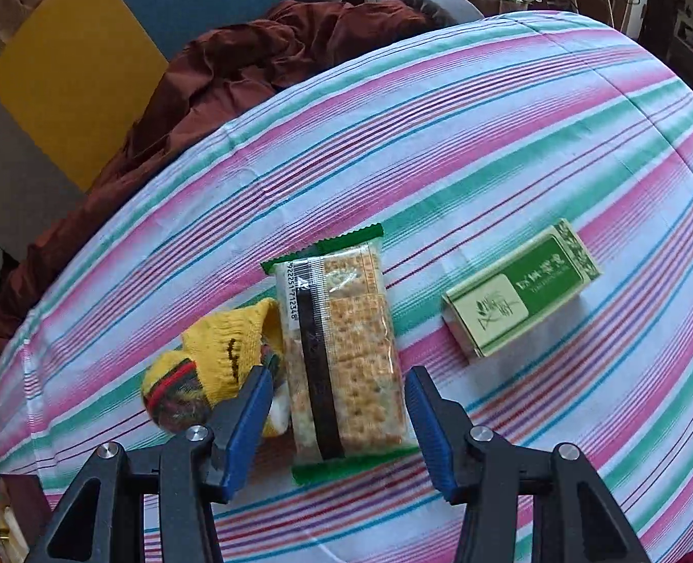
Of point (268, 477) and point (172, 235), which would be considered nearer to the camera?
point (268, 477)

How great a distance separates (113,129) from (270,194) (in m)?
0.65

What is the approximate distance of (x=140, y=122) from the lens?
28.8 cm

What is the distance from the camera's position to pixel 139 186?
0.746ft

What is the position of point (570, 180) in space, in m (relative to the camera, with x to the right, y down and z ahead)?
(0.137, -0.063, 0.148)

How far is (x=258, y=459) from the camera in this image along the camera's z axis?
0.431 ft

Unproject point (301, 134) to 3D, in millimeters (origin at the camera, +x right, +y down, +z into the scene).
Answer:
(-30, -101, 197)

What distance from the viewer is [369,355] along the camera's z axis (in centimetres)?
12.1

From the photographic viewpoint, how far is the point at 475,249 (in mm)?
147

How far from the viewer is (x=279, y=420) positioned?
0.12 m

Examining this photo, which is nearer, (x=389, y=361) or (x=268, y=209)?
(x=389, y=361)

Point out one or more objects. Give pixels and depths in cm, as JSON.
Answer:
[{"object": "brown cloth", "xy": [222, 71], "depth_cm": 30.1}, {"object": "striped cloth", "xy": [523, 148], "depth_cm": 16.1}]

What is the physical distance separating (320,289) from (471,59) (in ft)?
0.76

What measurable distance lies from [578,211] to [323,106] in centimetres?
18.4

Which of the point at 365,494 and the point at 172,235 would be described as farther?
the point at 172,235

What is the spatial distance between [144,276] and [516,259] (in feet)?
0.72

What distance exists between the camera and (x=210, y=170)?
20.4cm

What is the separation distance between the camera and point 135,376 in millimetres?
160
